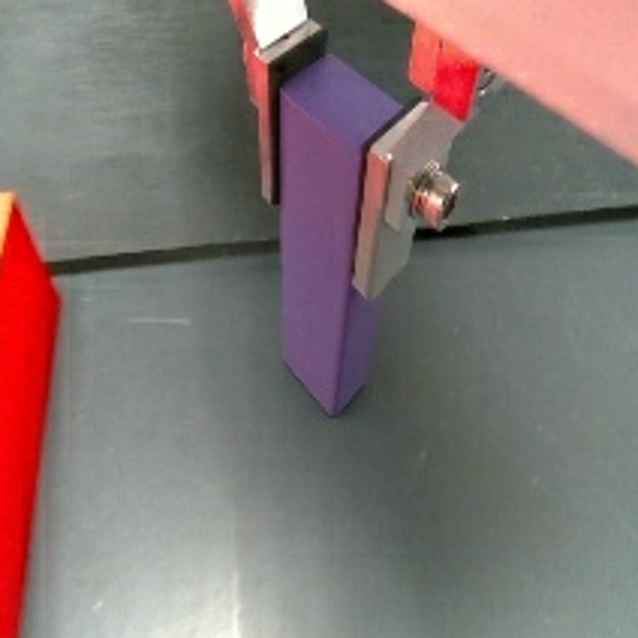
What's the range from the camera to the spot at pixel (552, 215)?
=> ~25.4cm
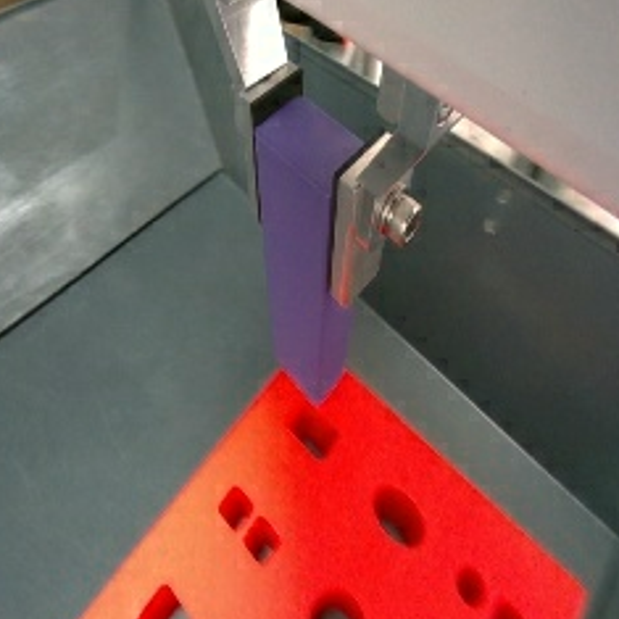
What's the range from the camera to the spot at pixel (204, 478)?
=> ~28.9cm
